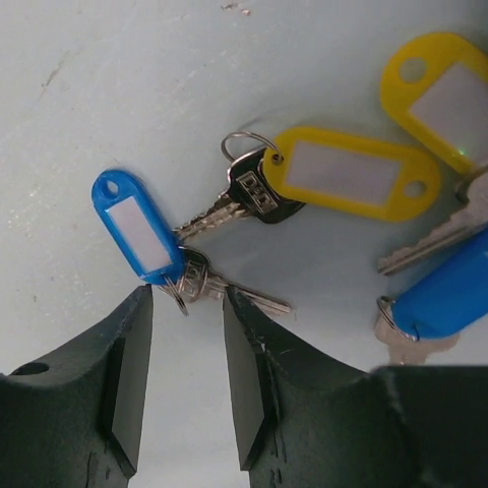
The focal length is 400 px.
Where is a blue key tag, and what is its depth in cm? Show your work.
Pixel: (128, 212)
Edges: (102, 172), (174, 284)
Apparent size = sqrt((174 - 102)**2 + (284 - 172)**2) = 133 px
Real size ~ 5.1 cm
Distance = focal length * real size / apparent size = 400 * 5.1 / 133 = 15.3 cm
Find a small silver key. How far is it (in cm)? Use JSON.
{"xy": [487, 193], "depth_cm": 10.4}
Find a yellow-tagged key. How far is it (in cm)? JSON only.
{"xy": [446, 94], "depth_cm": 9.8}
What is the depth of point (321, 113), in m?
0.11
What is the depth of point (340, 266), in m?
0.14
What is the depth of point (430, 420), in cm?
3.1
